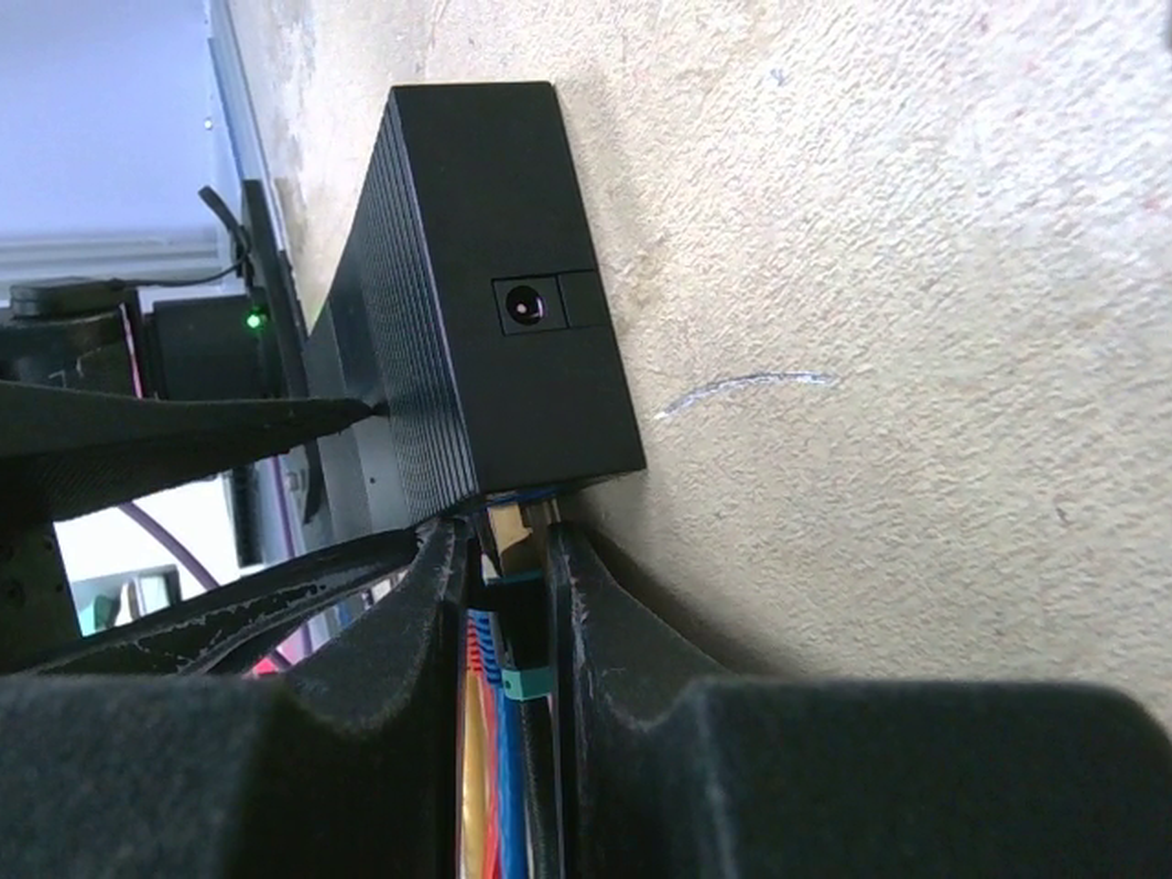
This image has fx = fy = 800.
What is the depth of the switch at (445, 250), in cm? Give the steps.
Actual size ≈ 6.6 cm
Edges: (414, 87), (492, 499)
Apparent size = √((492 - 414)² + (499 - 87)²) = 419 px
Depth = focal length × actual size / apparent size = 800 × 6.6 / 419 = 12.6 cm
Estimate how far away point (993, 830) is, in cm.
3.0
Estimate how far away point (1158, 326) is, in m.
0.057
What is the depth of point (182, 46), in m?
0.594
